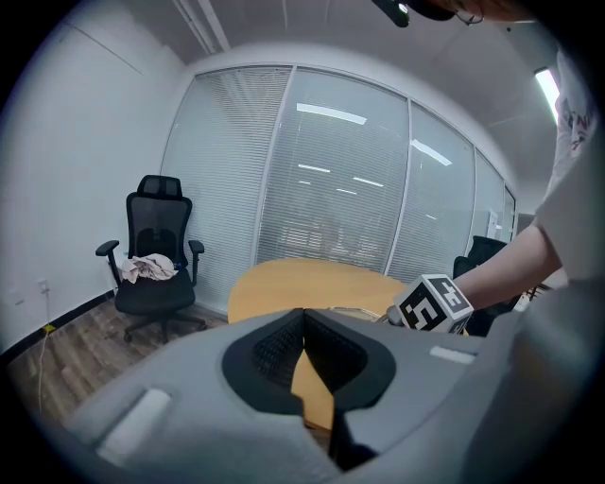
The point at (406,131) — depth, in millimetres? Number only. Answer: 939
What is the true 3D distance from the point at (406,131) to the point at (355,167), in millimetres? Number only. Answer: 682
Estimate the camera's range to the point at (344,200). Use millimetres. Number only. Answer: 1052
